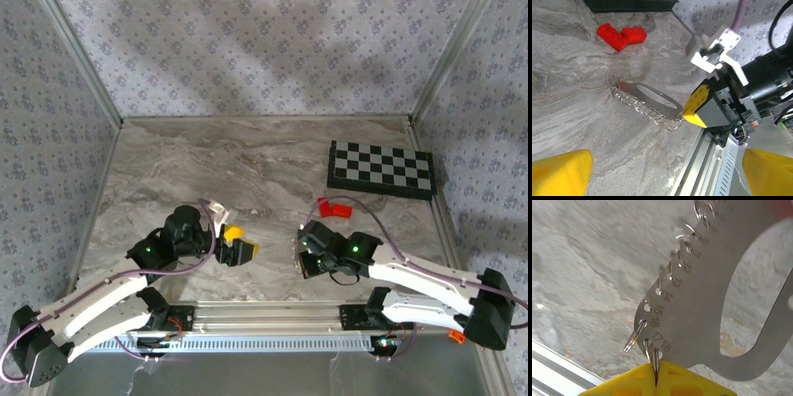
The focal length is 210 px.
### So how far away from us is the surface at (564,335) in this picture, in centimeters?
20.2 cm

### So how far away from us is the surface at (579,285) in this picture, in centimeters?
19.1 cm

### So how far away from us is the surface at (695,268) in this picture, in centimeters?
15.2 cm

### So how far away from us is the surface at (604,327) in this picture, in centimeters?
19.0 cm

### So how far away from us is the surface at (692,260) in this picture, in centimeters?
15.2 cm

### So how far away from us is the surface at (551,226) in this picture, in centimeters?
19.0 cm

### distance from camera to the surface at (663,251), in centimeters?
16.9 cm

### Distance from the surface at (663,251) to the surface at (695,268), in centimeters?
3.3 cm

